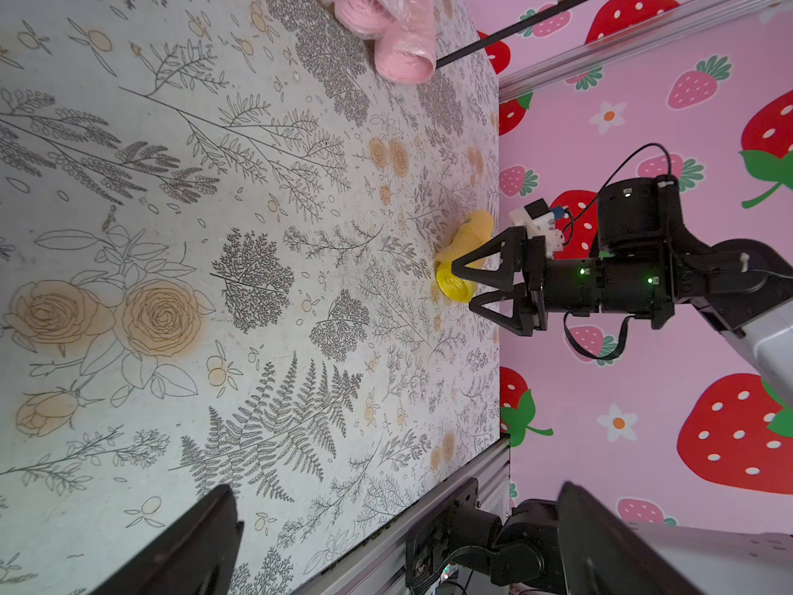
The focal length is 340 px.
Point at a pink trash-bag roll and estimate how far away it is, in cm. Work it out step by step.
Location: (407, 44)
Opposite edges: (379, 38), (435, 38)
Apparent size = 435 - 379 = 56 px
Actual size ~ 5.4 cm
Distance from the camera = focal length * actual size / apparent size = 340 * 5.4 / 56 = 32.8 cm
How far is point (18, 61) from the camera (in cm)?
14.0
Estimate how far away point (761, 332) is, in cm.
27.6
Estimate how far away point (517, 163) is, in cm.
74.4
